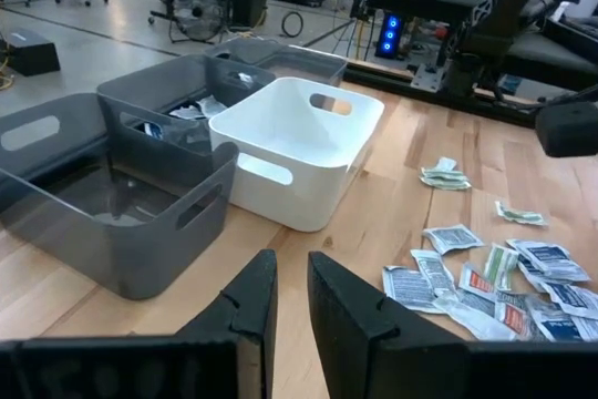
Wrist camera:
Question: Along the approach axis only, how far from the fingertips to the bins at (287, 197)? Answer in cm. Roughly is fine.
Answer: about 23 cm

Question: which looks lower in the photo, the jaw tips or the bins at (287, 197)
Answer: the jaw tips

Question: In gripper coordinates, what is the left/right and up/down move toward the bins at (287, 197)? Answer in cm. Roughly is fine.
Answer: right: 1 cm, then down: 6 cm

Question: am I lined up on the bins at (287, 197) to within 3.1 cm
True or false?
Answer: false

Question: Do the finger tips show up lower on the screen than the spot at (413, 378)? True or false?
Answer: false

